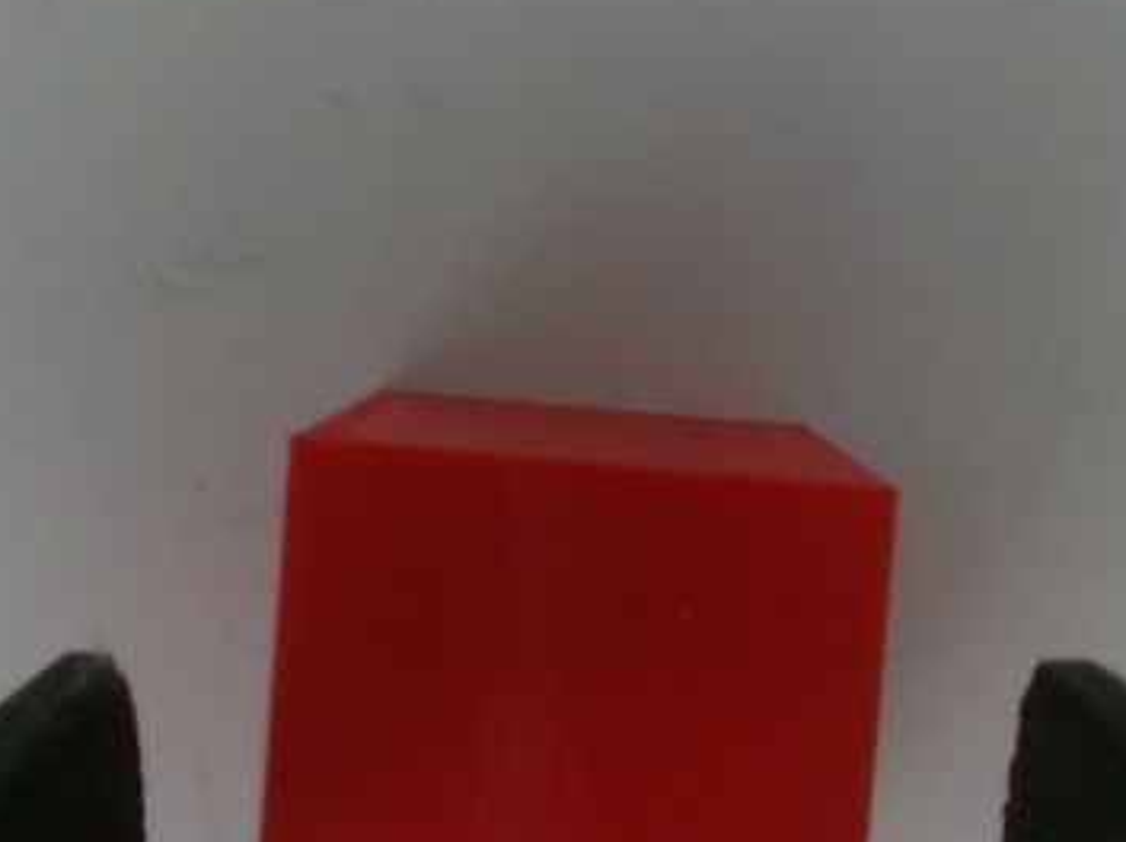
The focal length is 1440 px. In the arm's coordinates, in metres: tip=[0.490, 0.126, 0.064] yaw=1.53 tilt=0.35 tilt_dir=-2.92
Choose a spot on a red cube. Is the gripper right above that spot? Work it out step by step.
Red cube: pixel (591, 582)
Spot straight below the gripper: (575, 756)
Gap right in the image ≈ 0.001 m
Gap up in the image ≈ 0.015 m
Image right, in the arm's axes = (cos(yaw), sin(yaw)) = (cos(1.53), sin(1.53)) = (0.041, 0.999)
Image up, in the arm's axes = (-sin(yaw), cos(yaw)) = (-0.999, 0.041)
Move = gap right * image right + gap up * image up = 0.001 * (0.041, 0.999) + 0.015 * (-0.999, 0.041) = (-0.015, 0.002) m
Goal = tip + move = (0.490, 0.126) + (-0.015, 0.002) = (0.475, 0.128) m
Distance to move = sqrt((-0.015)^2 + 0.002^2) = 0.015 m
Lined up (within 0.02 m)? 0.015 < 0.02, so yes
